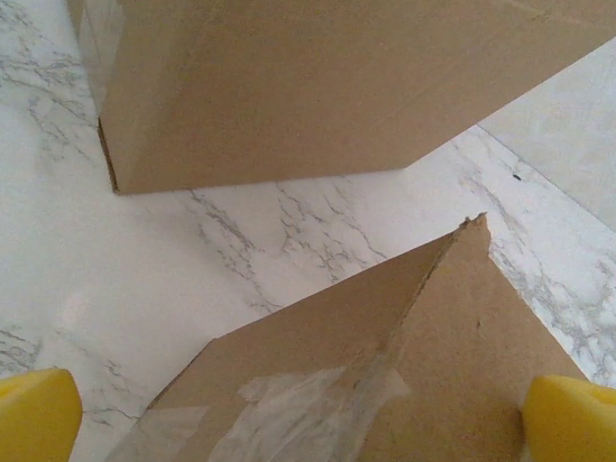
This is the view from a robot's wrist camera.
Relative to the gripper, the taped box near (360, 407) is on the right.
